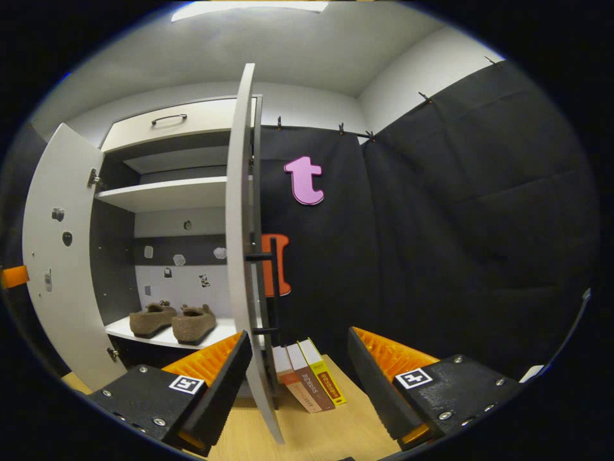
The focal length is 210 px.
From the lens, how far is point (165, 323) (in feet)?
1.434

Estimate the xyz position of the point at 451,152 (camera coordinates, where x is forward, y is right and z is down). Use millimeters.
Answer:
(642, 615, -375)

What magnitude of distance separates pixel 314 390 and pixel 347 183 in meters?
1.046

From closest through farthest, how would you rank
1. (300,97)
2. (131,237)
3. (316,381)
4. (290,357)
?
1. (316,381)
2. (290,357)
3. (131,237)
4. (300,97)

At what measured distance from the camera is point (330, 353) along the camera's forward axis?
32.83 inches

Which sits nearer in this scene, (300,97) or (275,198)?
(275,198)

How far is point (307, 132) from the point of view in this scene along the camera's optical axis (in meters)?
1.102

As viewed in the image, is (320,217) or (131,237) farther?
(320,217)

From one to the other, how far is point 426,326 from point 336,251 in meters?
0.585

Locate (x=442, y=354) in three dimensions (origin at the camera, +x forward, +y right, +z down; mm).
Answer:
(563, 583, 577)

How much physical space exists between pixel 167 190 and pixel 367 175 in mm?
993

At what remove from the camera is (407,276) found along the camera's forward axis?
33.75 inches

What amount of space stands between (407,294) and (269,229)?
0.729m

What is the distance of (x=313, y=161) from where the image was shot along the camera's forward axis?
104.0cm

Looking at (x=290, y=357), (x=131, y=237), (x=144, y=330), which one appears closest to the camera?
(x=144, y=330)

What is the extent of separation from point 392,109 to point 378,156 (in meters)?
1.077

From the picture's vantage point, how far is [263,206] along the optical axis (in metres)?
0.919

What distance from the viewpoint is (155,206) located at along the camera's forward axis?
23.23 inches

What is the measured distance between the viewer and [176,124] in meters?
0.449

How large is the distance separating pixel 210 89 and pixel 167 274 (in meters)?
2.332

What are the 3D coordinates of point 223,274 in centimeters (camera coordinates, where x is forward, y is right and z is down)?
(67.6, -29.9, 18.1)

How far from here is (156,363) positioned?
43.3cm
